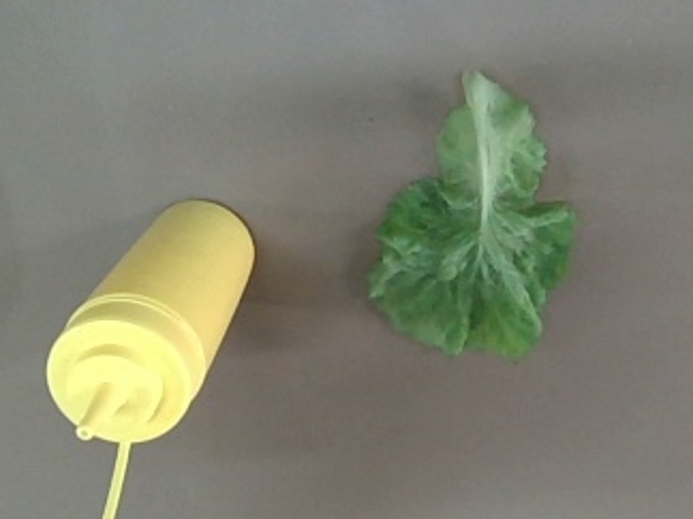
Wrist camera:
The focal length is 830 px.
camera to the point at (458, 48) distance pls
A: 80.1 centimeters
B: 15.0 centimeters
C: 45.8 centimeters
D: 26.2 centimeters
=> C
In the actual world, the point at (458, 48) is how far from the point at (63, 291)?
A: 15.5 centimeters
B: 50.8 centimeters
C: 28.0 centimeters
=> C
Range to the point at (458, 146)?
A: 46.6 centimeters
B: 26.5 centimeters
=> A
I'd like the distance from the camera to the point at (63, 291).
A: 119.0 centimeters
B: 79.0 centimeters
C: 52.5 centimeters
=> C
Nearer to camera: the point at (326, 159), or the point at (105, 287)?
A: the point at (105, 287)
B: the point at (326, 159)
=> A
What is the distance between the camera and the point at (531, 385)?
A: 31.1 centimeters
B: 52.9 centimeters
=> B
